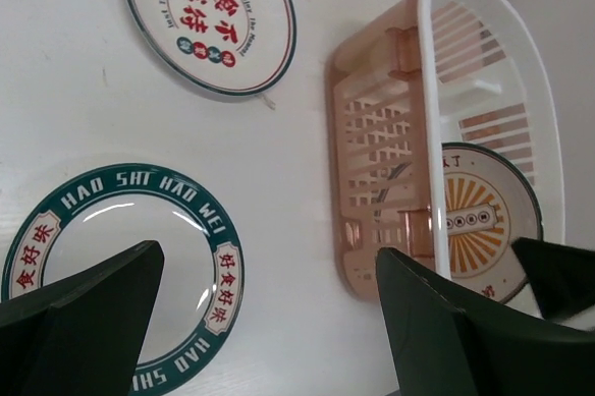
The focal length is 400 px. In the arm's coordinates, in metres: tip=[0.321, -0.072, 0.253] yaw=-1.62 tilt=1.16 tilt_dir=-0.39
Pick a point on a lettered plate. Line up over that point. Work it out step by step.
Lettered plate: at (492, 206)
Spot straight below the gripper: (102, 261)
Offset right in the image ≈ 0.355 m
Offset up in the image ≈ 0.067 m
Image right, in the arm's axes = (cos(yaw), sin(yaw)) = (cos(-1.62), sin(-1.62)) = (-0.049, -0.999)
Image up, in the arm's axes = (-sin(yaw), cos(yaw)) = (0.999, -0.049)
Move = offset right * image right + offset up * image up = 0.355 * (-0.049, -0.999) + 0.067 * (0.999, -0.049) = (0.050, -0.358) m
New position = tip + move = (0.321, -0.072) + (0.050, -0.358) = (0.371, -0.430) m
Length of the move = sqrt(0.050^2 + (-0.358)^2) = 0.361 m
Already lined up (within 0.02 m)? 0.361 >= 0.02, so no
